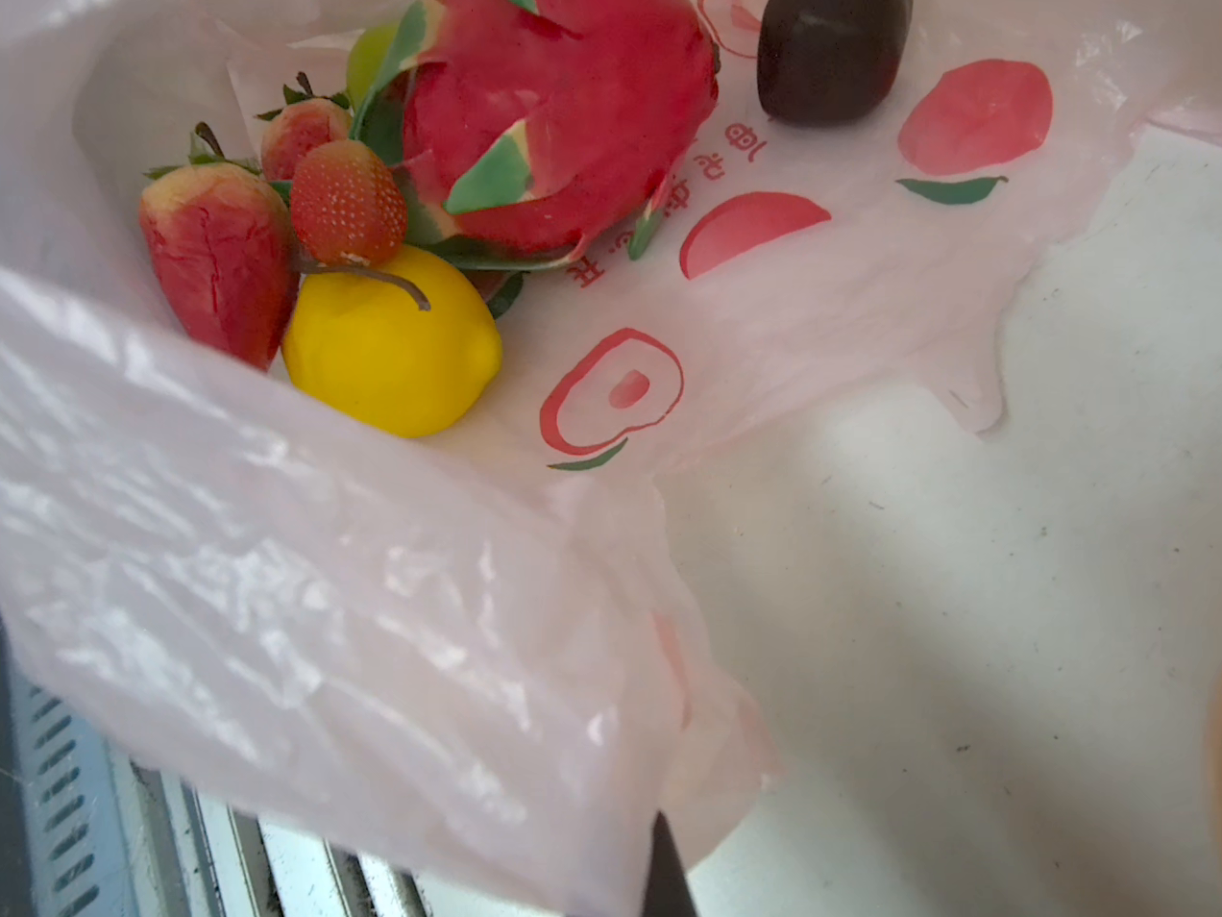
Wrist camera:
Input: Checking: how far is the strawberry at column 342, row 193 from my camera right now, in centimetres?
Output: 20.3 cm
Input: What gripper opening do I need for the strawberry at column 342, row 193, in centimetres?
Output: 3.5 cm
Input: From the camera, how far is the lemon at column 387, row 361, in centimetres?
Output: 22.3 cm
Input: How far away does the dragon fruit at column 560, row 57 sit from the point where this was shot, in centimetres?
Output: 20.8 cm
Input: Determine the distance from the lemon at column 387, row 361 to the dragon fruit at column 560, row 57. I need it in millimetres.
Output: 109 mm
